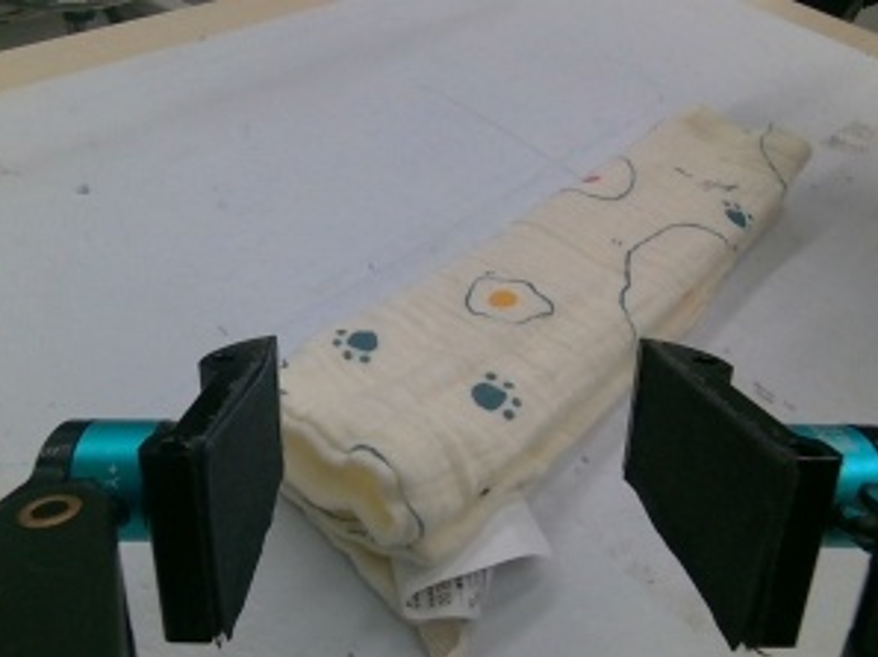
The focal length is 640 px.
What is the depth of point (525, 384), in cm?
19.3
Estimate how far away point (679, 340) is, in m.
0.248
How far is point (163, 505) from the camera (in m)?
0.070
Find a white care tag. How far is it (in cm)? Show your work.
Pixel: (440, 590)
Opposite edges: (402, 605), (539, 537)
Span in the image = √((539 − 402)² + (605 − 537)²) = 153 px
True span ≈ 4.2 cm
Depth = focal length × true span ÷ span in the image = 640 × 4.2 ÷ 153 = 17.6 cm
